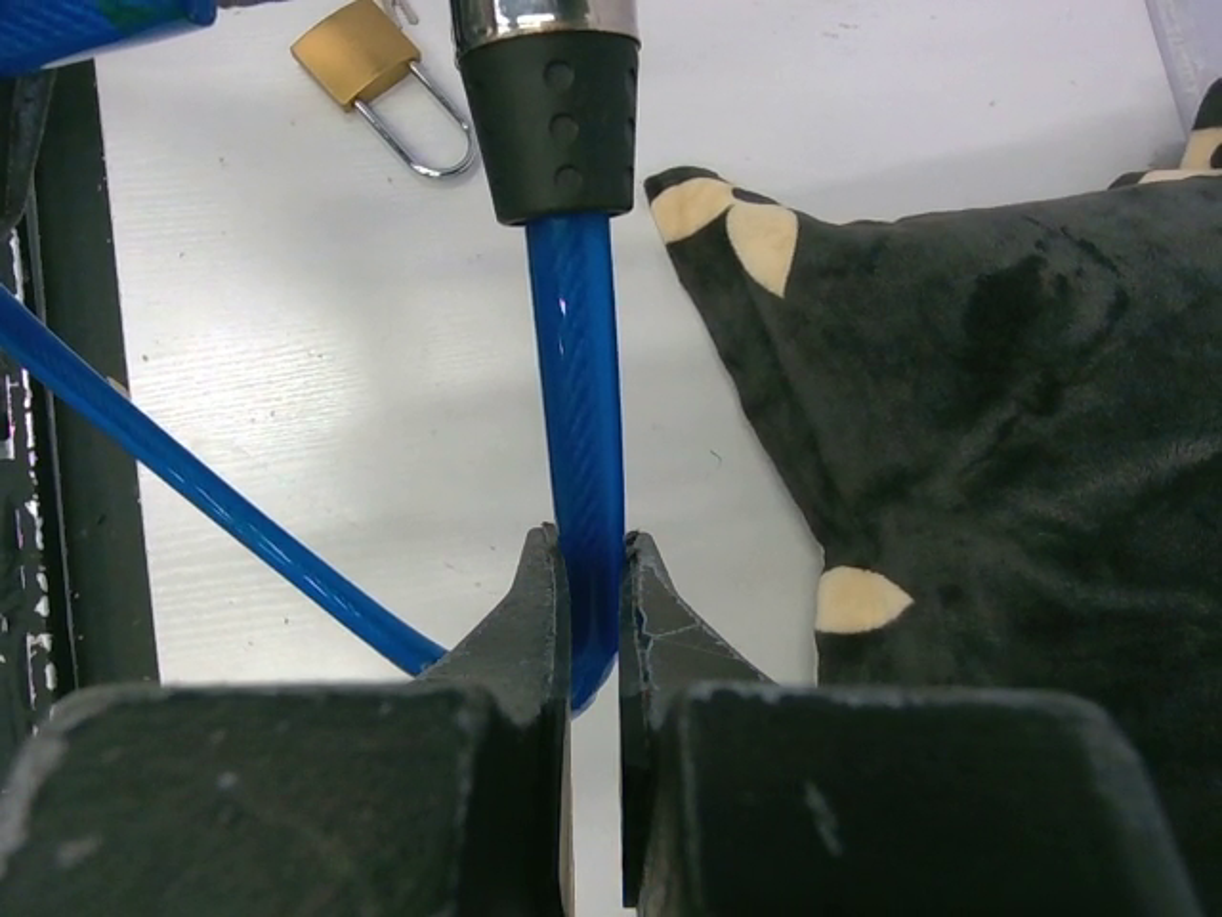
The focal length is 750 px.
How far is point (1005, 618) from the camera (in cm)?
30.0
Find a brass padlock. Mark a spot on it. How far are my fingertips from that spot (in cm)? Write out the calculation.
Where the fingertips would meet: pixel (601, 545), depth ~ 14.9 cm
Brass padlock: pixel (358, 56), depth ~ 41.7 cm
Ahead = object depth - fingertip depth = 41.7 - 14.9 = 26.8 cm
Right of the fingertips ~ -14.1 cm
Down from the fingertips ~ -24.5 cm
Total distance = sqrt(ahead**2 + right**2 + down**2) = sqrt(26.8**2 + (-14.1)**2 + (-24.5)**2) = 39.0 cm
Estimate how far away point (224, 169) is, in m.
0.411
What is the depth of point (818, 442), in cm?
38.1
